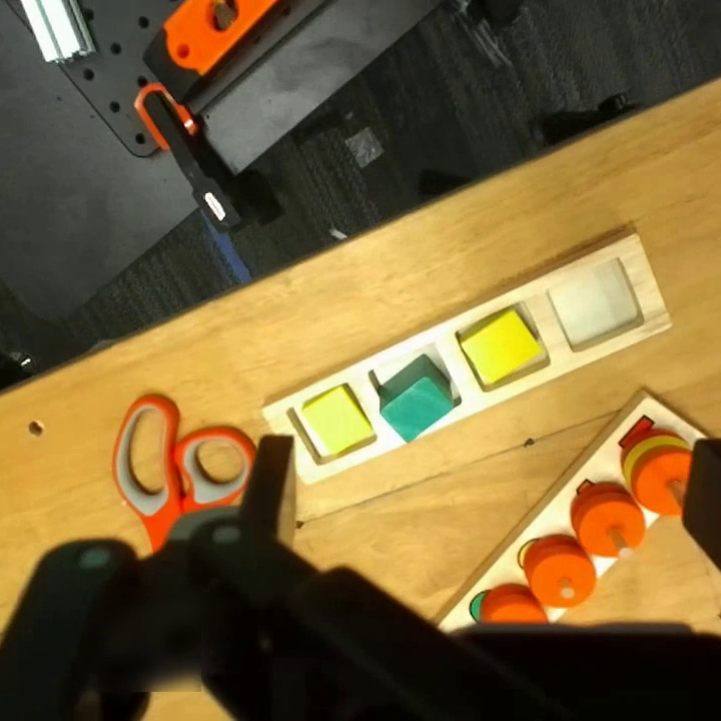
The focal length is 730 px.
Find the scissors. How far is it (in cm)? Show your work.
Location: (190, 494)
Endpoints: (141, 398), (209, 506)
Size in pixels = √((209 - 141)² + (506 - 398)²) = 128 px
Actual size ≈ 7.5 cm
Distance from the camera = focal length × actual size / size in pixels = 730 × 7.5 / 128 = 42.8 cm
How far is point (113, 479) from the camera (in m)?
0.44
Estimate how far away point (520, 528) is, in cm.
42.7
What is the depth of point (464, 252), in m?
0.38
